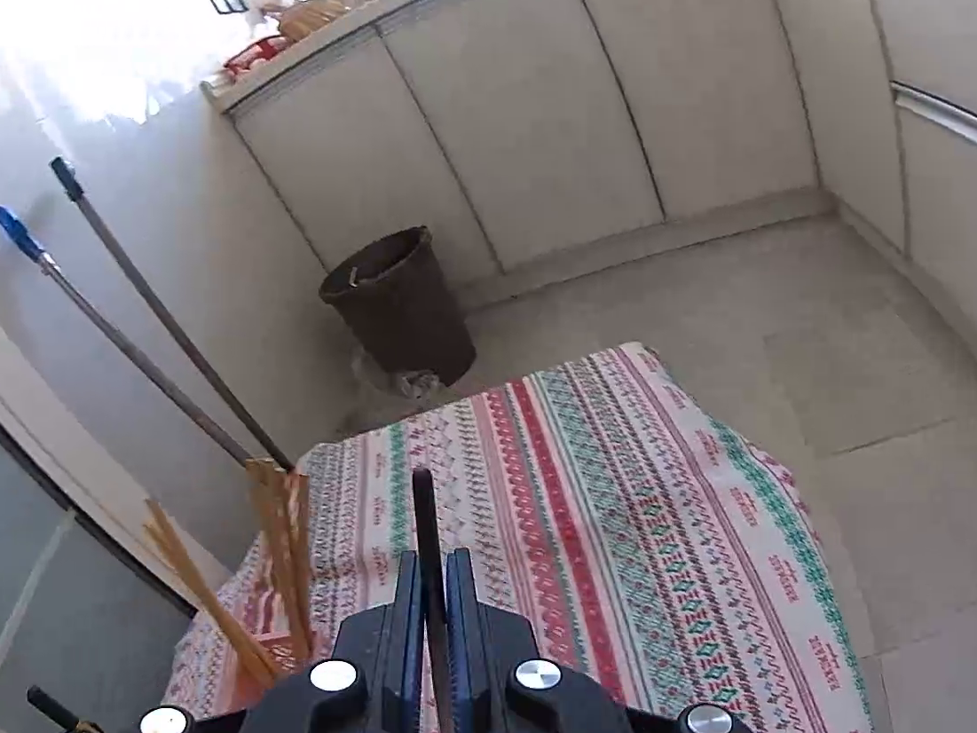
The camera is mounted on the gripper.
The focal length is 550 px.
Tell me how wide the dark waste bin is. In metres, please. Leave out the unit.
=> 0.212
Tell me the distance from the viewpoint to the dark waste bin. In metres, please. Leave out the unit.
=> 1.007
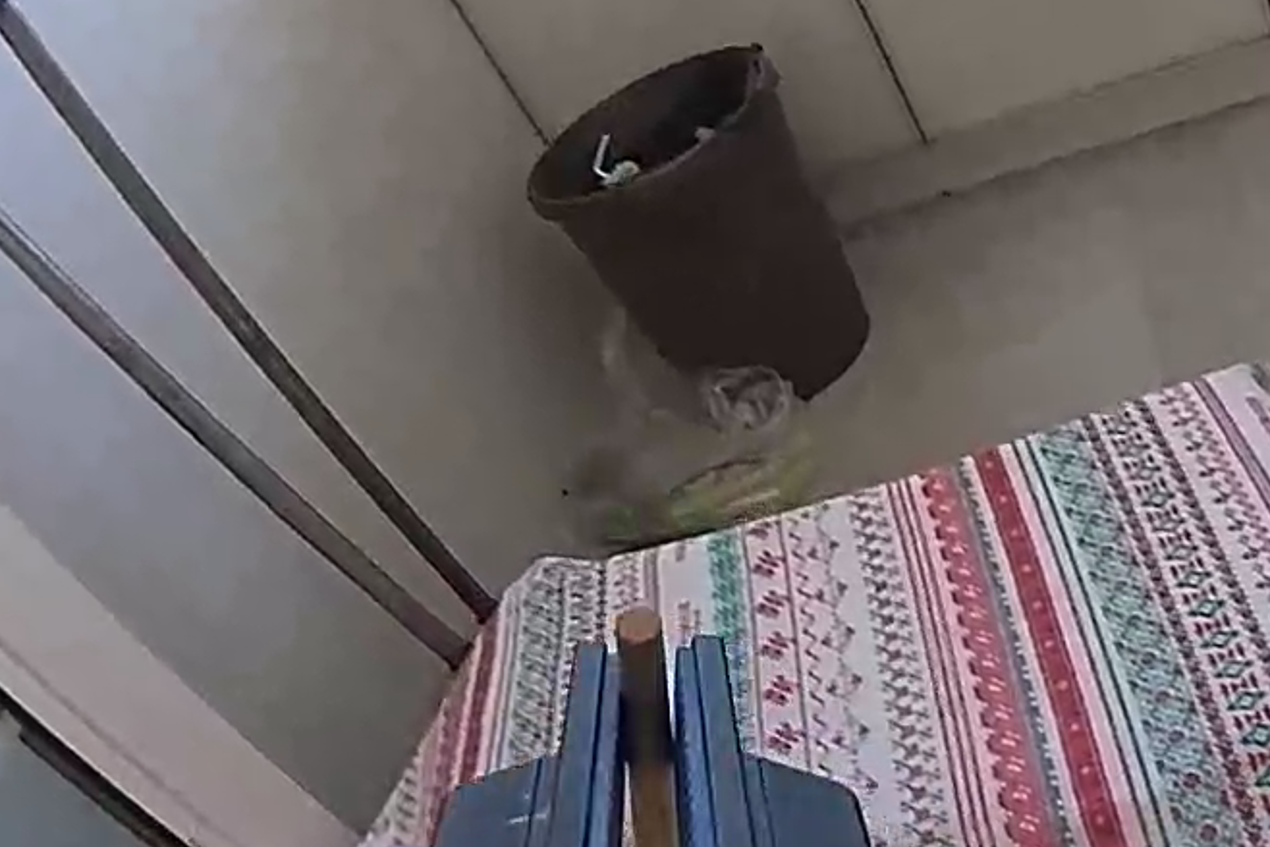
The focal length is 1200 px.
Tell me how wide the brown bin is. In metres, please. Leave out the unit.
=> 0.214
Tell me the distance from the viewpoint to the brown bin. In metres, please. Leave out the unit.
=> 1.043
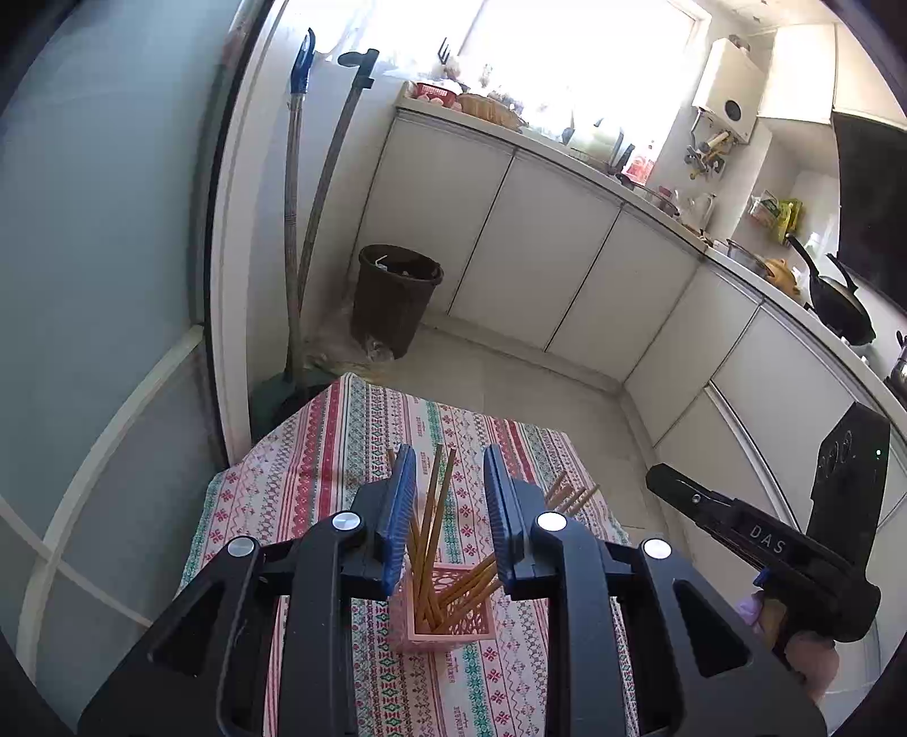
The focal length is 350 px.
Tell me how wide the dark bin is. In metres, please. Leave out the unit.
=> 0.212
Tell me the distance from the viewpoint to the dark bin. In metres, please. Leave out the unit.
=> 0.942
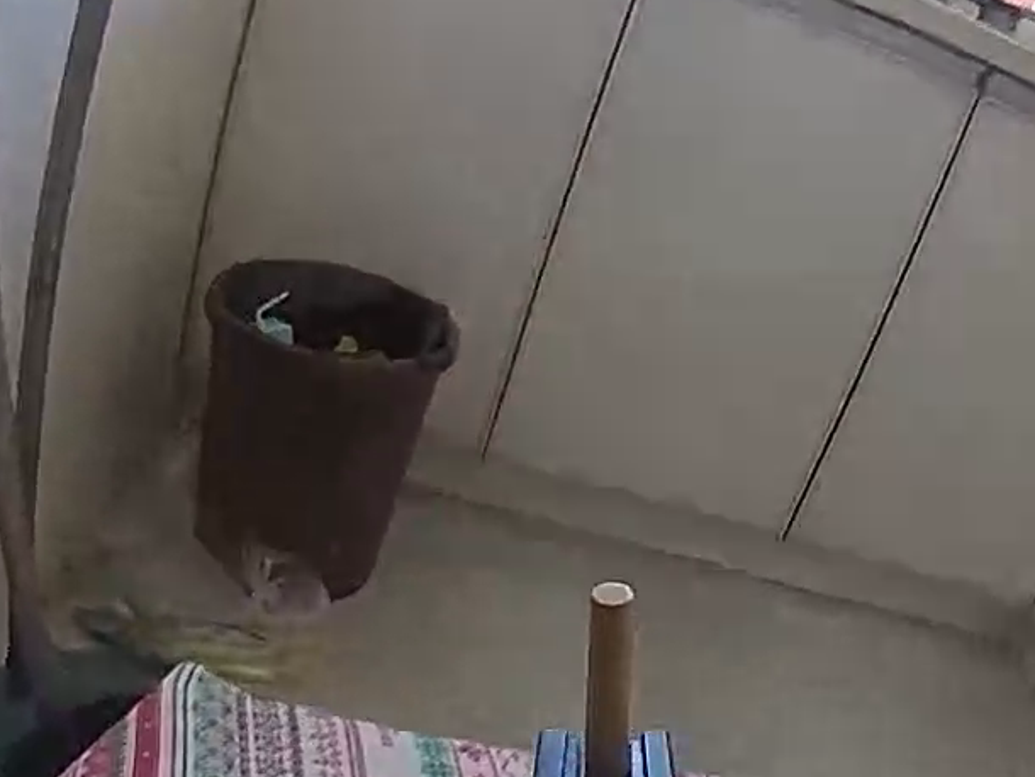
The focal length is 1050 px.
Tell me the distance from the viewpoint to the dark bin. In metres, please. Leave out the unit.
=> 0.941
